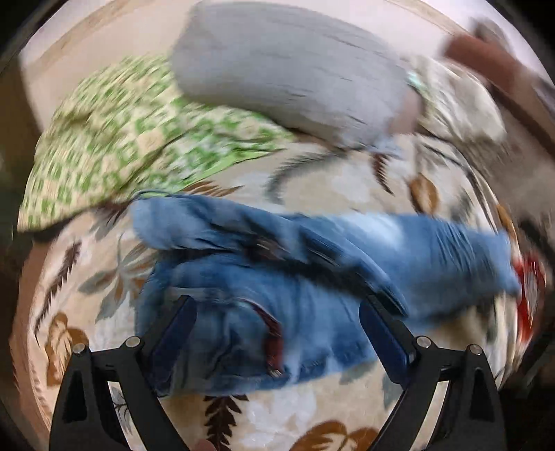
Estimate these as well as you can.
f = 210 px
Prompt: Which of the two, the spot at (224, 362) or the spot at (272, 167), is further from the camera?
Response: the spot at (272, 167)

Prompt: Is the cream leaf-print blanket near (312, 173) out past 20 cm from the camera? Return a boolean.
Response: true

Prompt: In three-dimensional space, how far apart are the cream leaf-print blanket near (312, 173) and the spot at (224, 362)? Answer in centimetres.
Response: 33.4 cm

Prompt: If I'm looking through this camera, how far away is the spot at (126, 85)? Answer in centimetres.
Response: 29.6 cm

